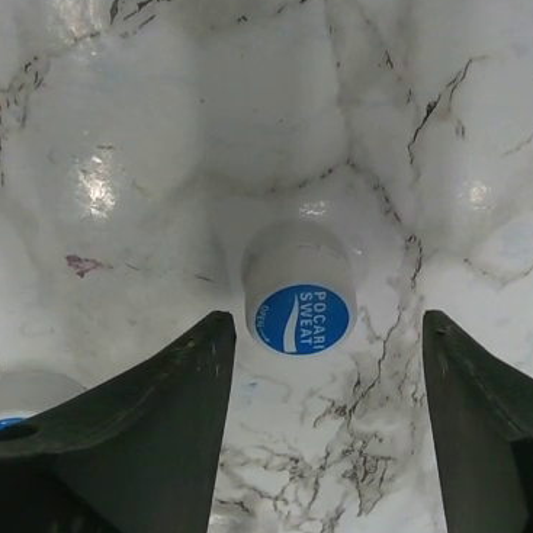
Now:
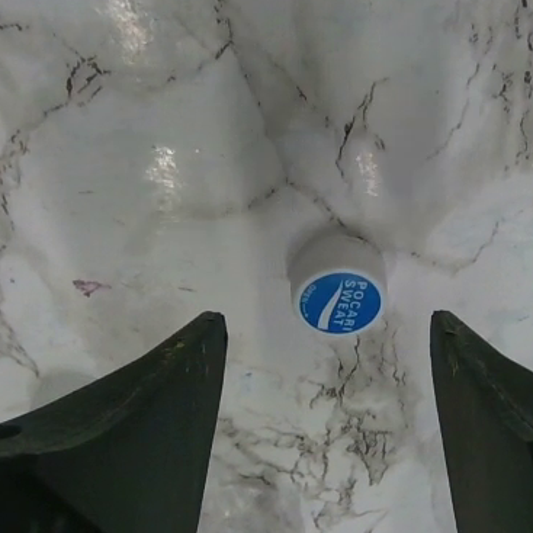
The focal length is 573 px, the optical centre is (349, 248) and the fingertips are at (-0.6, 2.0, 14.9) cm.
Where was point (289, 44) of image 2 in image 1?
out of view
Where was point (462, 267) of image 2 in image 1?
[512, 280]
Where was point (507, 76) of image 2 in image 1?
out of view
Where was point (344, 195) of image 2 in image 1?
[408, 185]
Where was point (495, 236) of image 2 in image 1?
out of view
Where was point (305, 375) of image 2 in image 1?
[317, 389]
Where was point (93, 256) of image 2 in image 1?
[99, 227]
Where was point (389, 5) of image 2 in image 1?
out of view
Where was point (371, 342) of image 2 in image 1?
[397, 356]
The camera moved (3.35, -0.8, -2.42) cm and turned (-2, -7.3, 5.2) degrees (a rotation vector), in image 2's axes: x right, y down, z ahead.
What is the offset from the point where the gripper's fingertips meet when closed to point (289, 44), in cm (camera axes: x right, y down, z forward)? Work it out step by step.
In image 1: out of view, so can't triangulate
Depth ~ 14.2 cm
Right of the camera = (x - centre x) * depth / focal length = (289 - 349) * 14.2 / 573 = -1.5 cm
Down from the camera = (y - centre y) * depth / focal length = (44 - 248) * 14.2 / 573 = -5.1 cm
From the fingertips = (right, down, depth) - fingertips = (-1.5, -5.1, 14.2) - (-0.6, 2.0, 14.9) = (-0.9, -7.1, -0.7) cm
Between the fingers? no
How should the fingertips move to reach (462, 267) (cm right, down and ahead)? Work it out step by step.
In image 1: (512, 280)
Lens distortion: small
With the camera's turn undone = (512, 280) rotated by (2, 7.3, -5.2) degrees = (596, 242)
Shift in x = 596 - 462 = 134 px
Pixels from centre = 596 - 349 = 247 px
Depth = (focal length * move right - pixels from centre * move ahead) / shift = (573 * 3.35 - 247 * (-2.42)) / 134 = (1919.55 - (-597.74)) / 134 = 2517.29 / 134 = 18.8 cm
Right of the camera = (x - centre x) * depth / focal length = (462 - 349) * 18.8 / 573 = 3.7 cm
Down from the camera = (y - centre y) * depth / focal length = (267 - 248) * 18.8 / 573 = 0.6 cm
From the fingertips = (right, down, depth) - fingertips = (3.7, 0.6, 18.8) - (-0.6, 2.0, 14.9) = (4.3, -1.4, 3.9) cm
Between the fingers? no
